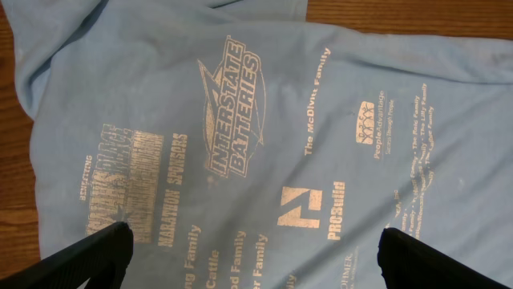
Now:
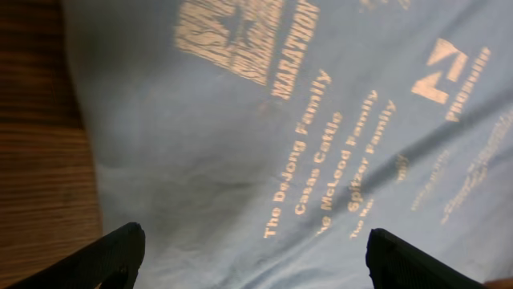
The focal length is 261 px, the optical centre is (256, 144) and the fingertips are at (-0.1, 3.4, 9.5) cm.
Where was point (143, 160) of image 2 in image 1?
out of view
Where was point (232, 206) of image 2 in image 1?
out of view
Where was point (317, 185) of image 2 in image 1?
out of view
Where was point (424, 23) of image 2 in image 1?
[265, 181]
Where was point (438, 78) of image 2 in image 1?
[300, 211]
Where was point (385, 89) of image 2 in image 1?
[252, 228]
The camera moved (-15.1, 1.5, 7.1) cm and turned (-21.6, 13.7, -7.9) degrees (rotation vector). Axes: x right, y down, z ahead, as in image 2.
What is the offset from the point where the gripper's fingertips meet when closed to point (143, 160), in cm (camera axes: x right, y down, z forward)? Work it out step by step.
Match in image 1: out of view, so can't triangulate
Depth by eye ≈ 13.1 cm
Right of the camera = (x - centre x) * depth / focal length = (143 - 256) * 13.1 / 261 = -5.7 cm
Down from the camera = (y - centre y) * depth / focal length = (160 - 144) * 13.1 / 261 = 0.8 cm
From the fingertips = (right, down, depth) - fingertips = (-5.7, 0.8, 13.1) - (-0.1, 3.4, 9.5) = (-5.6, -2.6, 3.6) cm
Between the fingers? no
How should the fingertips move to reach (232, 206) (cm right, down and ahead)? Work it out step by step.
Match in image 1: out of view, so can't triangulate
Depth by eye ≈ 16.2 cm
Right of the camera = (x - centre x) * depth / focal length = (232 - 256) * 16.2 / 261 = -1.5 cm
Down from the camera = (y - centre y) * depth / focal length = (206 - 144) * 16.2 / 261 = 3.8 cm
From the fingertips = (right, down, depth) - fingertips = (-1.5, 3.8, 16.2) - (-0.1, 3.4, 9.5) = (-1.4, 0.4, 6.7) cm
Between the fingers? no
